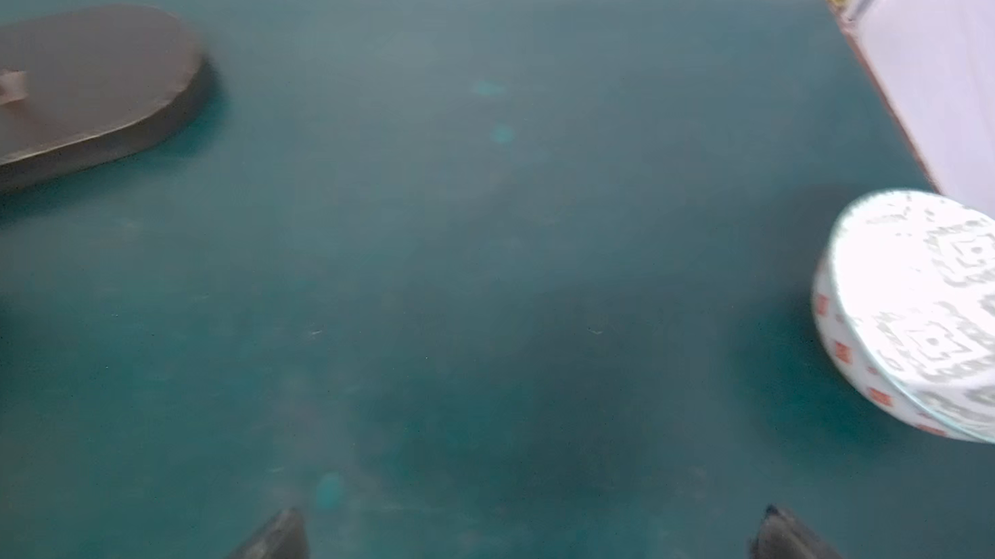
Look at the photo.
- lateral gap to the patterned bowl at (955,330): 22.1 cm to the right
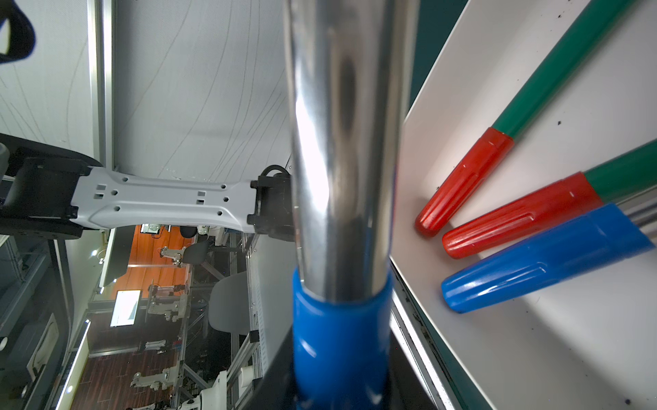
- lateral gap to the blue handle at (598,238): 13.9 cm to the right
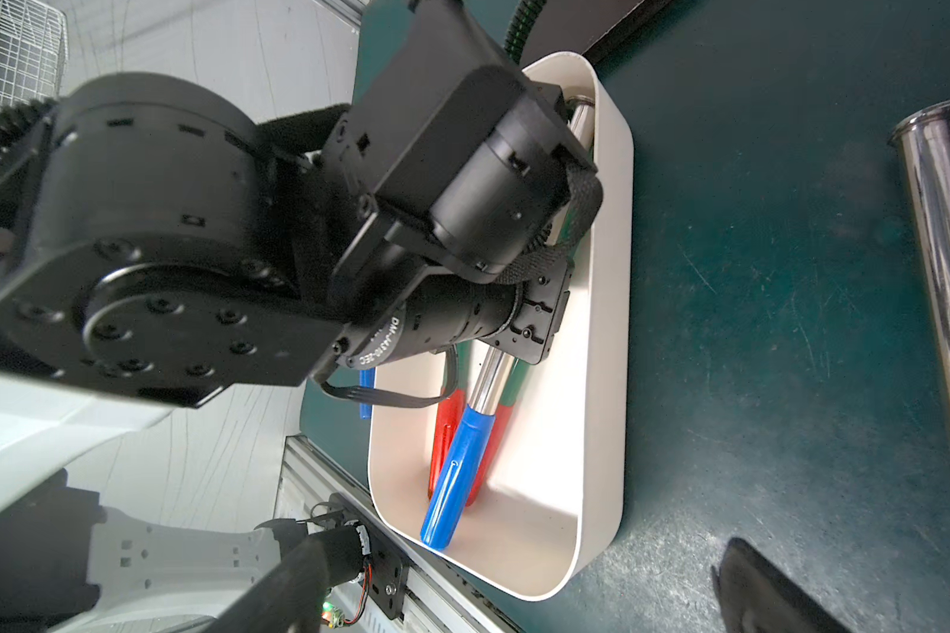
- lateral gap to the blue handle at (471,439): 3.9 cm to the left
